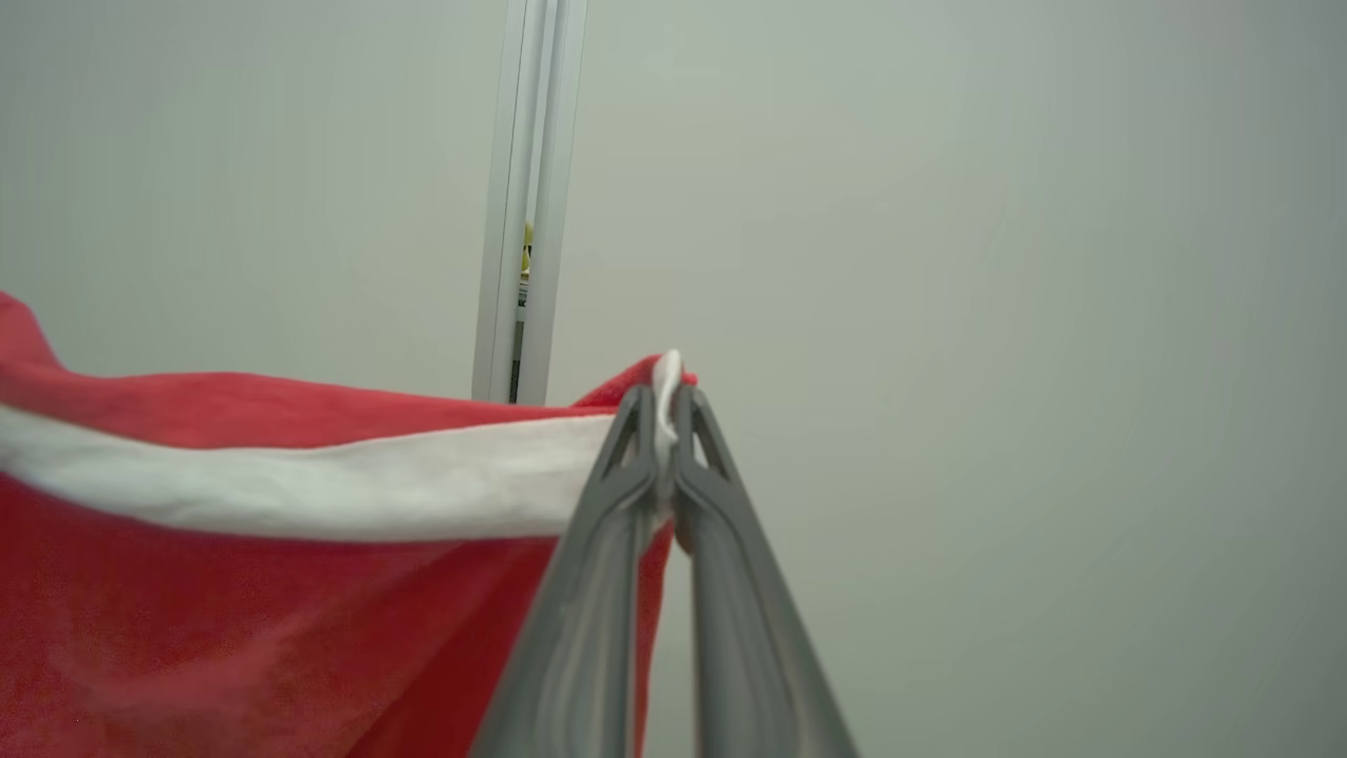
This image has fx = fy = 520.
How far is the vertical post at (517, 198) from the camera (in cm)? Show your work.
Physical size ≈ 8.1 cm
Edge pixels: (489, 196), (566, 204)
Size in the image = √((566 - 489)² + (204 - 196)²) = 77 px
Distance from the camera = focal length · physical size / size in the image = 520 · 8.1 / 77 = 54.7 cm
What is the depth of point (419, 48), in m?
0.522
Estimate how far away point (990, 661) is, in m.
0.547
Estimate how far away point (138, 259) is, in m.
0.534
